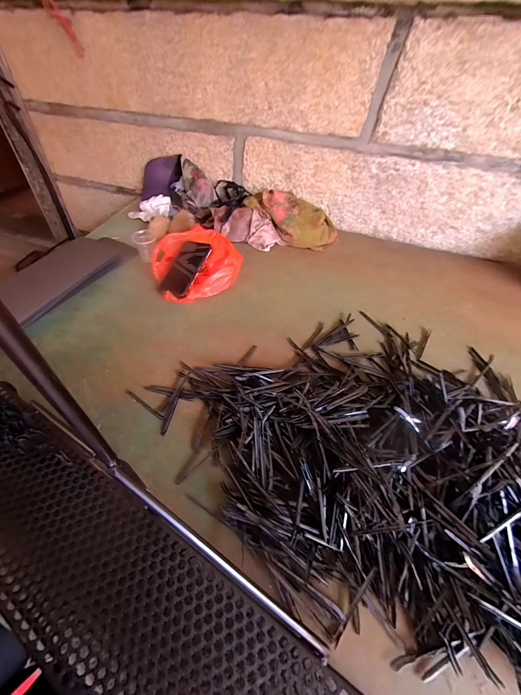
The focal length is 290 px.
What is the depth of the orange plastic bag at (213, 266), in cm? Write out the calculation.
Endpoints: (150, 263), (242, 263)
Actual size ~ 22.8 cm
Size in pixels = 242 - 150 = 92 px
Depth = focal length * actual size / size in pixels = 290 * 22.8 / 92 = 71.9 cm
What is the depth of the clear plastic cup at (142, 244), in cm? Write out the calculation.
Endpoints: (134, 232), (150, 261)
Actual size ~ 8.9 cm
Size in pixels = sqrt((150 - 134)**2 + (261 - 232)**2) = 33 px
Depth = focal length * actual size / size in pixels = 290 * 8.9 / 33 = 78.2 cm
